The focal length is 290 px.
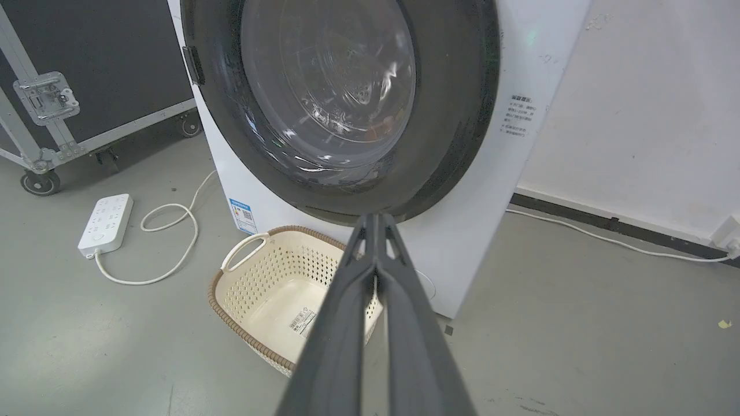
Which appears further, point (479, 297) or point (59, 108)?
point (59, 108)

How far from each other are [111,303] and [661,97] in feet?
4.567

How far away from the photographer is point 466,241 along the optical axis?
0.466 m

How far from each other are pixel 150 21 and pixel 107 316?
38.03 inches

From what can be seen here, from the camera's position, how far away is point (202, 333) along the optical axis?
23.02 inches

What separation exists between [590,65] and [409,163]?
2.117 feet

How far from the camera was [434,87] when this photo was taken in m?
0.326

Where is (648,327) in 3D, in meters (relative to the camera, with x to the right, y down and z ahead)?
(0.648, 0.282, 0.622)

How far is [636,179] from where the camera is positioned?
0.767m

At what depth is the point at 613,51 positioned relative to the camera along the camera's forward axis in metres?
0.646

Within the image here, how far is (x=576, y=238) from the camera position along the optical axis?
2.778ft

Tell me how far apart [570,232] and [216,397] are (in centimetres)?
101.3

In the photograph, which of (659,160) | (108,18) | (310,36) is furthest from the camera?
(108,18)

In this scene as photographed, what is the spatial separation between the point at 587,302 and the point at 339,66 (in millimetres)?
775

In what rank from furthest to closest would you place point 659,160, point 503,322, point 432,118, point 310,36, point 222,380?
point 659,160, point 503,322, point 222,380, point 310,36, point 432,118

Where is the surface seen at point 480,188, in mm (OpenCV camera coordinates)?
(159, -26, 403)

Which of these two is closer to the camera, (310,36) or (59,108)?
(310,36)

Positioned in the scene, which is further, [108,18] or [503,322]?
[108,18]

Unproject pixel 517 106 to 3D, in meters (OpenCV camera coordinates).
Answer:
(0.173, -0.116, 0.326)

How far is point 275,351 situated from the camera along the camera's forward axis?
55.8 cm

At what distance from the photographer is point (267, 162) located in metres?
0.517

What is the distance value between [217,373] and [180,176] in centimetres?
78.9

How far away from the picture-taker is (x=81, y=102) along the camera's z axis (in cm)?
83.2
